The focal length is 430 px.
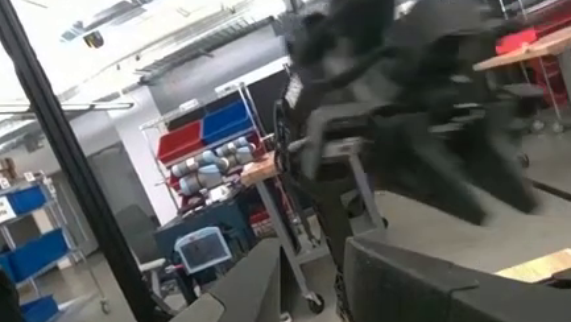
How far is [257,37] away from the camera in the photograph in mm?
5064

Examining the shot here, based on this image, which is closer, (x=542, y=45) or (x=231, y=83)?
(x=542, y=45)

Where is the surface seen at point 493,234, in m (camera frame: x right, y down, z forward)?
(1.325, 0.469, 2.737)

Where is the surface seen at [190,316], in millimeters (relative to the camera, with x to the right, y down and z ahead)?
(-15, 25, 66)

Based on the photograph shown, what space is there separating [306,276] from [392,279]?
10.147 feet

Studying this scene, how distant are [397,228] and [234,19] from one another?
3.03 m

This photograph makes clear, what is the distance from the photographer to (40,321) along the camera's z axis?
3828mm

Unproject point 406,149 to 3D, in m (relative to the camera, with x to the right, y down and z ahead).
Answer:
(0.077, -0.007, 0.276)

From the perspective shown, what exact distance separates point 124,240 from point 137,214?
8.687ft

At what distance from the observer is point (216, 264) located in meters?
2.61

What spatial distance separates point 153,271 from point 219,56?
9.762 ft

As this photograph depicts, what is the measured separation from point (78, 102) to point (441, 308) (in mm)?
5547

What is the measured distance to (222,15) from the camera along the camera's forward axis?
494.1cm

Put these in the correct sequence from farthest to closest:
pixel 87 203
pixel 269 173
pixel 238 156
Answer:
pixel 238 156, pixel 269 173, pixel 87 203

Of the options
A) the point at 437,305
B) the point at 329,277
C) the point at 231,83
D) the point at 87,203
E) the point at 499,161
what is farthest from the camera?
the point at 231,83

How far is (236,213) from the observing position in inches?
101.23

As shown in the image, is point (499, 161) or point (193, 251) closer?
point (499, 161)

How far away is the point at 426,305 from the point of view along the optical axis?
6.8cm

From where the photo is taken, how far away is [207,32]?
194.93 inches

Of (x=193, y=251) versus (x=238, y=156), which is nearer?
(x=193, y=251)

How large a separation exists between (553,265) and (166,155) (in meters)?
3.31

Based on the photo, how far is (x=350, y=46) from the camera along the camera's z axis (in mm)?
345

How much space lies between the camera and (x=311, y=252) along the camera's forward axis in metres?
2.71
